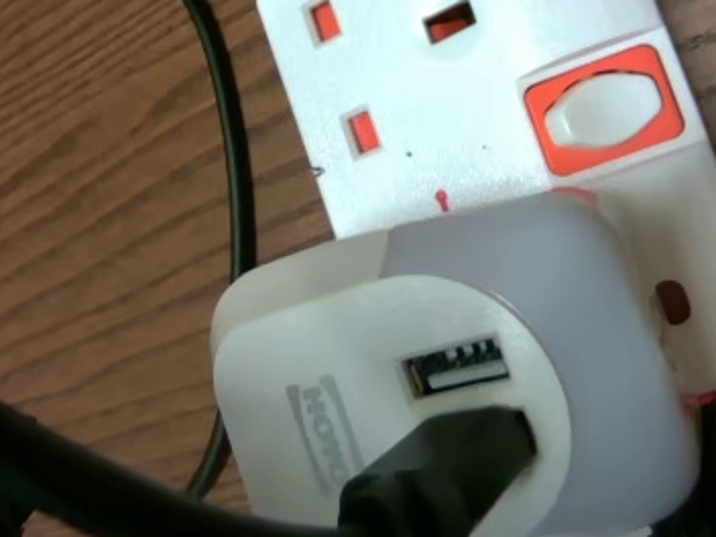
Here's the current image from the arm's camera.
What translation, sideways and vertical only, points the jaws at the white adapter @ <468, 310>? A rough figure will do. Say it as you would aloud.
one centimetre to the right; three centimetres up
